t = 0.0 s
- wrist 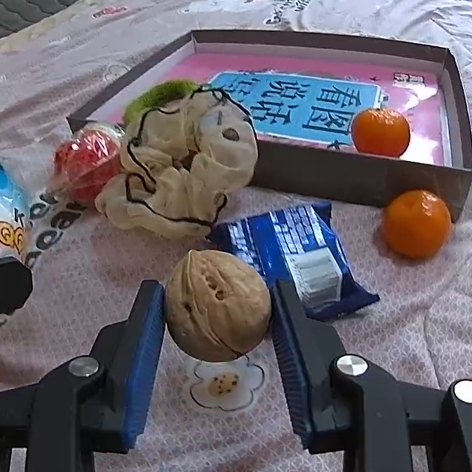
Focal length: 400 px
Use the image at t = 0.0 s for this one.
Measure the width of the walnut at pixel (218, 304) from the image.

I'd put it at 3 cm.

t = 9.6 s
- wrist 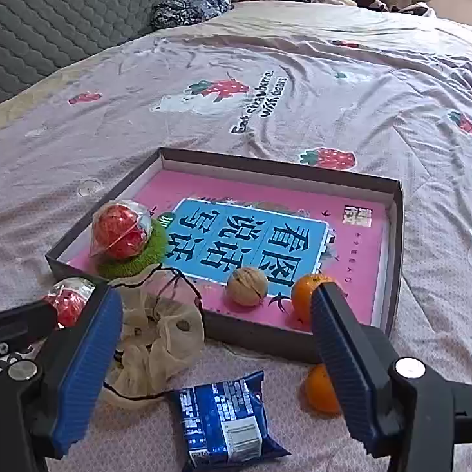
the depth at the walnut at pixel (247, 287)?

Roughly 30 cm.

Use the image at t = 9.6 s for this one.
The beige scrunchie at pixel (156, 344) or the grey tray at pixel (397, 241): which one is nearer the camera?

The beige scrunchie, by the look of it.

